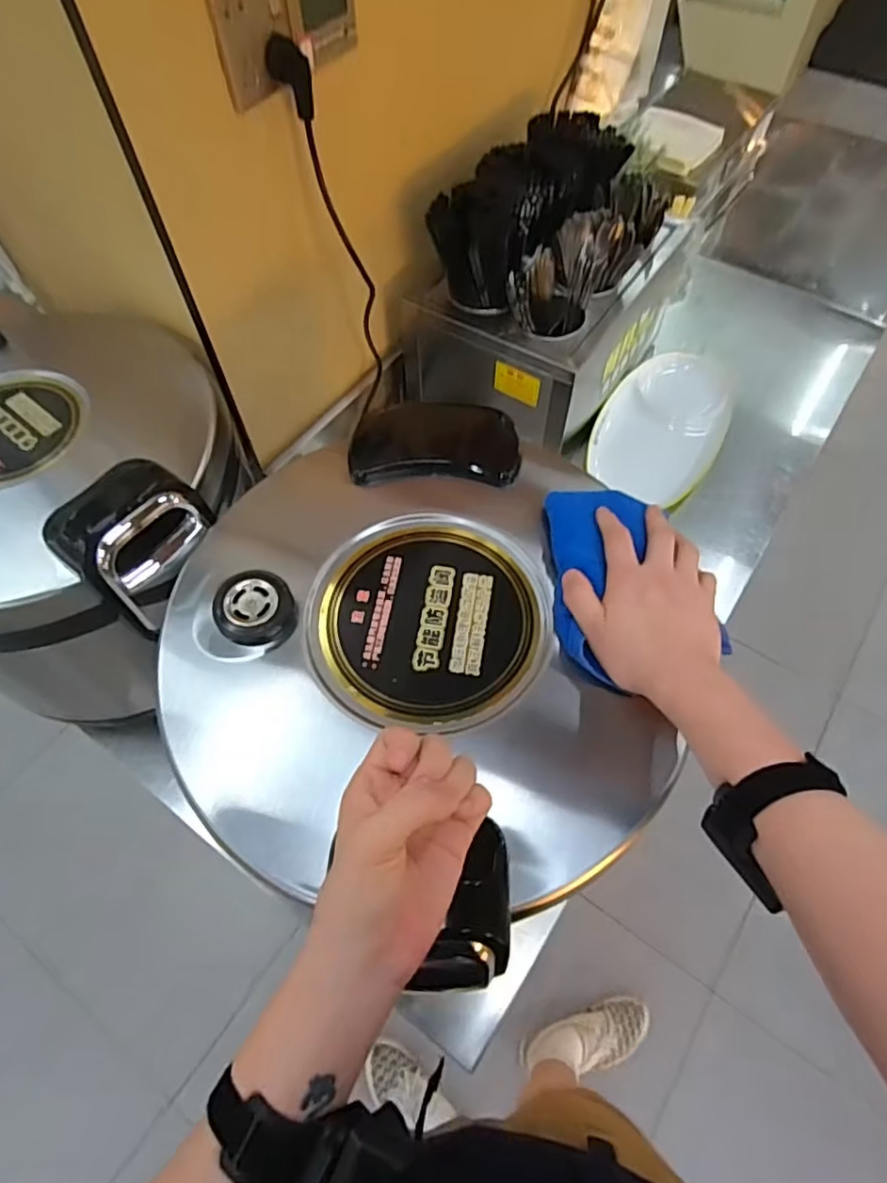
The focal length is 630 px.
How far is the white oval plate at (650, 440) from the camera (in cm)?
103.6
